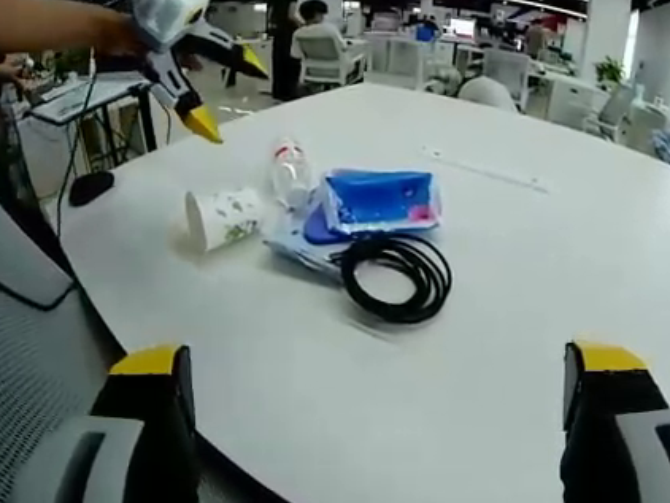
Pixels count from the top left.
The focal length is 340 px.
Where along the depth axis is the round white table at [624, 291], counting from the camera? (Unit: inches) 11.7 inches.
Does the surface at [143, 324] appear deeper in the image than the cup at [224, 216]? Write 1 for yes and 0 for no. 0
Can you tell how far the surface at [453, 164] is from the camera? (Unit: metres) 0.585 metres.
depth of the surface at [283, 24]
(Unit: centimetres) 294.3 centimetres.
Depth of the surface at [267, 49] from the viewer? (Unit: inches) 148.1 inches.
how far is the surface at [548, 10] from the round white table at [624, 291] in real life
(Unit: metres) 6.206 metres.
